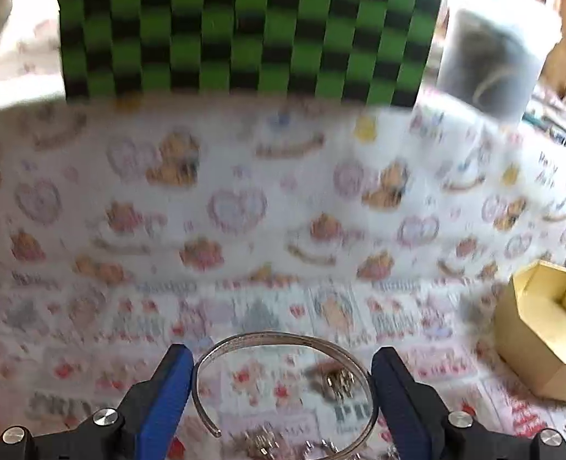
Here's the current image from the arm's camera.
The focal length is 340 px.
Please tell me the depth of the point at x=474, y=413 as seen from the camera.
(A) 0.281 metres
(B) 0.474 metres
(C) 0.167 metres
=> (C) 0.167 metres
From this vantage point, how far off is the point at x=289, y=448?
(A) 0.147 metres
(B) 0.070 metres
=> (A) 0.147 metres
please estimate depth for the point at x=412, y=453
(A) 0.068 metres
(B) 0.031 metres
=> (A) 0.068 metres
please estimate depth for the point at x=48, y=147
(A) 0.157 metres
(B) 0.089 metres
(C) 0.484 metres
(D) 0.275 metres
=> (A) 0.157 metres
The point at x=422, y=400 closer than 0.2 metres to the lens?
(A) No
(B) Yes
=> (B) Yes
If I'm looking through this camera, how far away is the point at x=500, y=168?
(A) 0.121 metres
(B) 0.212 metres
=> (B) 0.212 metres
